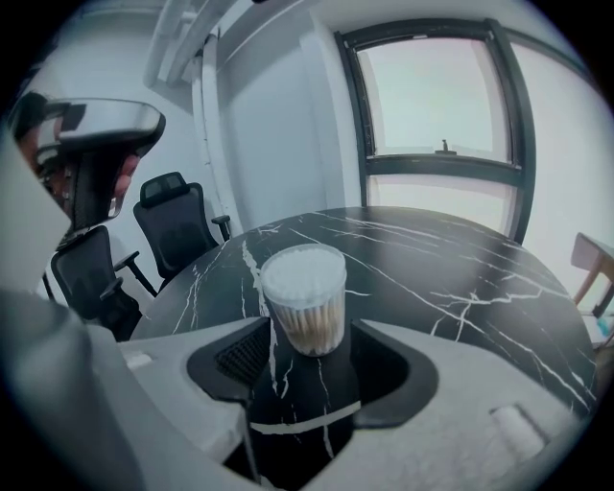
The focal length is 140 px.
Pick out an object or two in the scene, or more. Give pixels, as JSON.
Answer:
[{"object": "container", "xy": [306, 292]}]

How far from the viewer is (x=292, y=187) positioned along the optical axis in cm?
72.0

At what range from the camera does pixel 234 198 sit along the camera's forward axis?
0.809 meters

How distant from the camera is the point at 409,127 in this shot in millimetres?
542

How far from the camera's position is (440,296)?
12.5 cm

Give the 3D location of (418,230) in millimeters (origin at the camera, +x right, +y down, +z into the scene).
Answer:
(255, -38, 289)

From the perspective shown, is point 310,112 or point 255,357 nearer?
point 255,357

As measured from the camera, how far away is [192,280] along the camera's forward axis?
0.239 m

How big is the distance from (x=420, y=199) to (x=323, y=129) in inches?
24.83

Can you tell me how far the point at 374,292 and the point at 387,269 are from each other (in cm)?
5.2

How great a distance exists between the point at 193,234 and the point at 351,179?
1.060m

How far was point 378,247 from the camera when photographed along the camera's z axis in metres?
0.249

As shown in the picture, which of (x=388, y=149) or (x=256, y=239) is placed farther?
(x=388, y=149)

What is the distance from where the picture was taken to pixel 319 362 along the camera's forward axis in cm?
9.8

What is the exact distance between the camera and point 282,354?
108mm

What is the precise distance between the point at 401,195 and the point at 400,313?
831mm

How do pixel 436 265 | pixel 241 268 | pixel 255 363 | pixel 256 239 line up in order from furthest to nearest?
pixel 256 239
pixel 241 268
pixel 436 265
pixel 255 363

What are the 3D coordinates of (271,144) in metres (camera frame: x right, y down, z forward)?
(-0.197, -0.549, 0.665)
